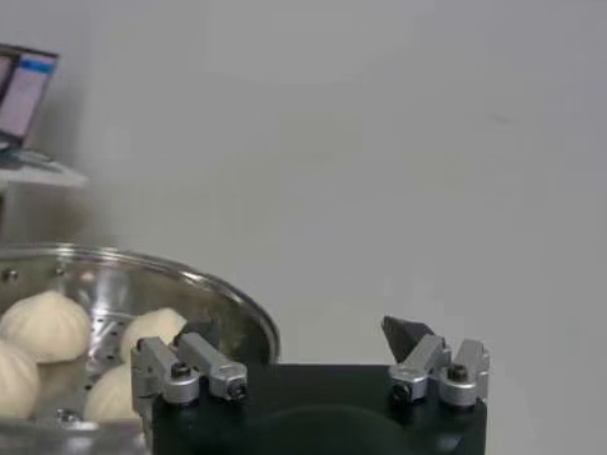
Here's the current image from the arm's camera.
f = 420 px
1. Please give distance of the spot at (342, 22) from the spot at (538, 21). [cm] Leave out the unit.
24.5
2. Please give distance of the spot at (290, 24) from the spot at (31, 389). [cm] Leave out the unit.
56.9
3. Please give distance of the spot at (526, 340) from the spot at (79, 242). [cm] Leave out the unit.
97.4
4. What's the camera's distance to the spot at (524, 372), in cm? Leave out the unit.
41.2
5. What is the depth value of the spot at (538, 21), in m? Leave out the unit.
0.427
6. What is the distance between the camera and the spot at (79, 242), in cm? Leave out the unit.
100.5
